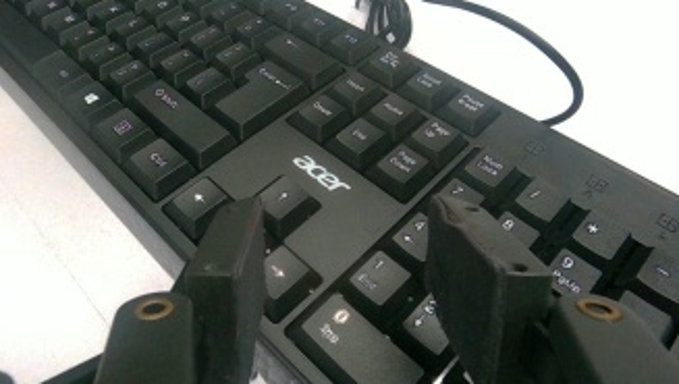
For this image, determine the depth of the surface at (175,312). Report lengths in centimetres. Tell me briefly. About 6.6 centimetres.
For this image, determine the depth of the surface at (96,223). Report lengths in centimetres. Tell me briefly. About 15.9 centimetres.
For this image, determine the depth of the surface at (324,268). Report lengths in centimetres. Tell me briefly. About 13.4 centimetres.
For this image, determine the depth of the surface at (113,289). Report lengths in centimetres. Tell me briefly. About 14.3 centimetres.
